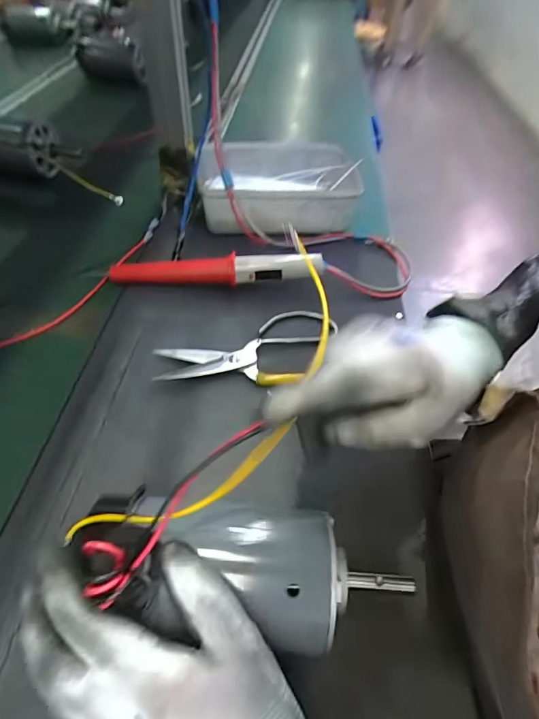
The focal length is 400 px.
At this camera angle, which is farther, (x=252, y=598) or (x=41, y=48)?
(x=41, y=48)

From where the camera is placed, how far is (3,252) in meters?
0.603

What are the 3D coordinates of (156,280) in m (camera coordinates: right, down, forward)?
(-0.136, -0.094, 0.474)

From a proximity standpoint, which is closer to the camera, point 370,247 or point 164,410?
point 164,410

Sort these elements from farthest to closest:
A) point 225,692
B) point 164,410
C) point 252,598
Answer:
point 164,410
point 252,598
point 225,692

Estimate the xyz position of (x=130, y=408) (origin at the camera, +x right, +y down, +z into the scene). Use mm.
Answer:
(-132, 47, 375)

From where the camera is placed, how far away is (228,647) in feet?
0.611

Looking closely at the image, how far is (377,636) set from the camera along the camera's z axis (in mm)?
272

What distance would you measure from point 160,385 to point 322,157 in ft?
1.529

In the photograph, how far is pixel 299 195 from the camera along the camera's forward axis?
516mm

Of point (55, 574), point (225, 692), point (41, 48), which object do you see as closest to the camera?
point (225, 692)

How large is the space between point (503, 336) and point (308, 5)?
2212mm

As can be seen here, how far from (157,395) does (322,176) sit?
1.453 ft

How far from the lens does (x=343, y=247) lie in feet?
1.839

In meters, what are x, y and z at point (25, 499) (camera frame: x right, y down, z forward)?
(-0.201, 0.115, 0.326)

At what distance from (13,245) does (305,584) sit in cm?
63.0

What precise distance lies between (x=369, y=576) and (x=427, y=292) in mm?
1585

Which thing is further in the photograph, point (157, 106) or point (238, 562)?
point (157, 106)

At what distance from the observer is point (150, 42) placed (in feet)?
1.363

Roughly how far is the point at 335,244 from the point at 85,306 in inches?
13.37

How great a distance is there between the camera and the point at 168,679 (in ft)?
0.583

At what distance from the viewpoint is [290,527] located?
24.8cm

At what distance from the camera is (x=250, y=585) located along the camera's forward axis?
0.764 ft
